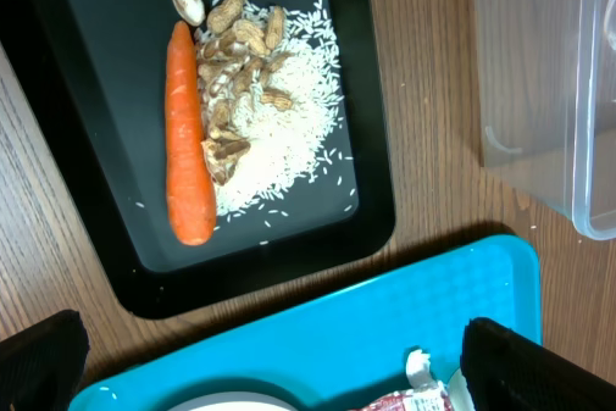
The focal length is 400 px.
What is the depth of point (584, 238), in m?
0.365
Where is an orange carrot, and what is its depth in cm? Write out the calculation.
Location: (190, 132)
Endpoints: (173, 29), (195, 245)
Span in the image = √((195 − 173)² + (245 − 29)²) = 217 px
Actual span ≈ 13.1 cm
Depth = focal length × actual span / span in the image = 400 × 13.1 / 217 = 24.1 cm
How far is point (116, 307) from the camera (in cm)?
29.4
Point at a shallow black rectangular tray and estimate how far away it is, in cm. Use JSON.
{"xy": [122, 155], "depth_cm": 25.5}
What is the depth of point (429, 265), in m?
0.332
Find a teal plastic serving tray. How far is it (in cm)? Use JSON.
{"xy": [372, 327], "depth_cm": 34.6}
